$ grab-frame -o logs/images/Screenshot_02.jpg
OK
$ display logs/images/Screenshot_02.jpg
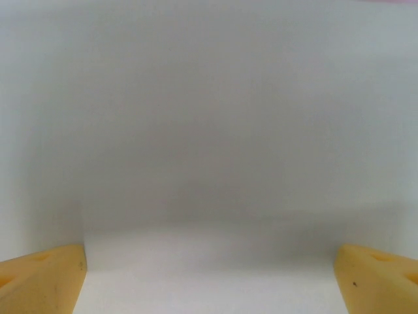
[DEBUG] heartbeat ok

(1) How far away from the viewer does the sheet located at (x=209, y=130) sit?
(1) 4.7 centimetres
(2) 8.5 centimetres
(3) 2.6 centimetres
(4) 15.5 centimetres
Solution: 2
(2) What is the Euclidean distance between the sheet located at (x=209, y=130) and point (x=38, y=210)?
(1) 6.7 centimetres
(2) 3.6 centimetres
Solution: 1
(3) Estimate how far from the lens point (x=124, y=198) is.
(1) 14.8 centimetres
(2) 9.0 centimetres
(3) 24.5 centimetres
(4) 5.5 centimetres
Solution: 2
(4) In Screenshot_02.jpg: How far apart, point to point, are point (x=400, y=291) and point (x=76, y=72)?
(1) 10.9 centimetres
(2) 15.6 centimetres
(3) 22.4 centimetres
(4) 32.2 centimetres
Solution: 1
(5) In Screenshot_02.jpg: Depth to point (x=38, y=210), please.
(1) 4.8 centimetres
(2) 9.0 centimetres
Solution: 2
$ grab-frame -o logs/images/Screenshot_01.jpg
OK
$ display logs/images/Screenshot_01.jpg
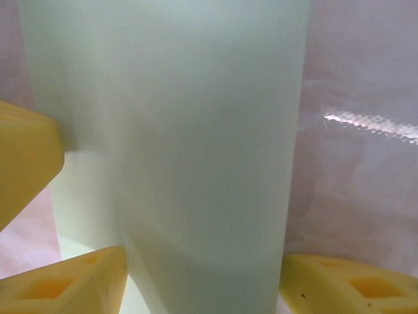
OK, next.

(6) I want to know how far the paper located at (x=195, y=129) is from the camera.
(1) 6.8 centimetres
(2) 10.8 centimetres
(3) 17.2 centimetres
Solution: 1
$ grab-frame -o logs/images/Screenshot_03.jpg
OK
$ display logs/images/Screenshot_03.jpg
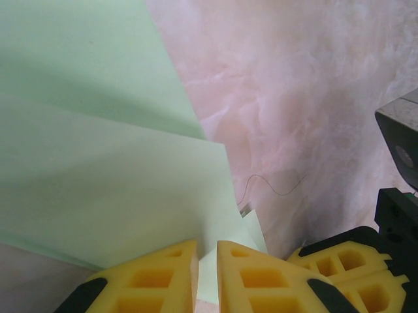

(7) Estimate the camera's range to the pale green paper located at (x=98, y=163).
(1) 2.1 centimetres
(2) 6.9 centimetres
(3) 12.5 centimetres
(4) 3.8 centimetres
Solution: 2
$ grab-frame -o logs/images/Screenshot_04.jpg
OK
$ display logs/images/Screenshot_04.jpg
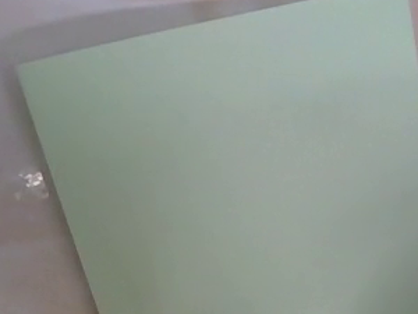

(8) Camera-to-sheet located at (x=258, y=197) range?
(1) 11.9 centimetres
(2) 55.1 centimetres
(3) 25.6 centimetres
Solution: 1
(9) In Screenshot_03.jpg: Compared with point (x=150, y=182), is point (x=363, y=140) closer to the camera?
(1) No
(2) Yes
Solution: 1
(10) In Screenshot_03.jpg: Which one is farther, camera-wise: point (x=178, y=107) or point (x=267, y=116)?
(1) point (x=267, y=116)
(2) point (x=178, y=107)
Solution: 1
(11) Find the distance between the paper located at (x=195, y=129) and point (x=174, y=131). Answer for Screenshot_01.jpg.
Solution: 0.5 centimetres
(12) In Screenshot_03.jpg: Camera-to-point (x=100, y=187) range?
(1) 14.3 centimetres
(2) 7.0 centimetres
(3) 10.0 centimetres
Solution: 2
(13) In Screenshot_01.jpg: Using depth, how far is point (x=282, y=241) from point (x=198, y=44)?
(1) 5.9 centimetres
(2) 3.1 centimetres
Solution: 1
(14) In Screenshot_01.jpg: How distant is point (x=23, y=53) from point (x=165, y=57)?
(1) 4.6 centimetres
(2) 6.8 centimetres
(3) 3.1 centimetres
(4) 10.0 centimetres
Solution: 1
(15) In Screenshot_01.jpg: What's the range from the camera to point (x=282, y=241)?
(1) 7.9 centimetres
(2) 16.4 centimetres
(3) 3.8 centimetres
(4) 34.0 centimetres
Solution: 1
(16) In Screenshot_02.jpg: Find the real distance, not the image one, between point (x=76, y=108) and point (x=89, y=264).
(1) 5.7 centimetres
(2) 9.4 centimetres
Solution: 1
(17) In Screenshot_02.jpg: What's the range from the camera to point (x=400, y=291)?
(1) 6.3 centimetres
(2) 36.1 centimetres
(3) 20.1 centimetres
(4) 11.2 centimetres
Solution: 1
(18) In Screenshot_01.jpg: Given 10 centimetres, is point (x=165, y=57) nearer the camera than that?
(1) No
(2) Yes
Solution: 2
